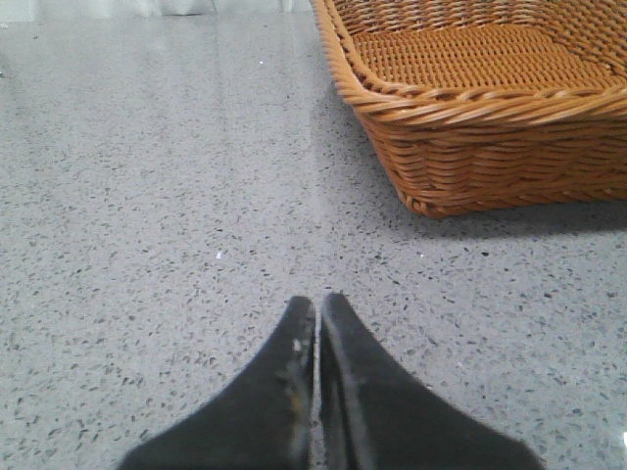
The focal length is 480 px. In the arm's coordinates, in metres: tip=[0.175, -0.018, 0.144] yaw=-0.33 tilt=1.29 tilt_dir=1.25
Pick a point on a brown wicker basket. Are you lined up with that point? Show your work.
Brown wicker basket: pixel (490, 128)
Going straight down, the gripper lands at: (311, 439)
Gap right in the picture: about 0.063 m
Gap up in the picture: about 0.083 m
Picture right, in the arm's axes = (cos(yaw), sin(yaw)) = (cos(-0.33), sin(-0.33)) = (0.946, -0.324)
Picture up, in the arm's axes = (-sin(yaw), cos(yaw)) = (0.324, 0.946)
Move = gap right * picture right + gap up * picture up = 0.063 * (0.946, -0.324) + 0.083 * (0.324, 0.946) = (0.086, 0.058) m
Goal = tip + move = (0.175, -0.018) + (0.086, 0.058) = (0.261, 0.040) m
Distance to move = sqrt(0.086^2 + 0.058^2) = 0.104 m
Lined up (within 0.02 m)? 0.104 >= 0.02, so no
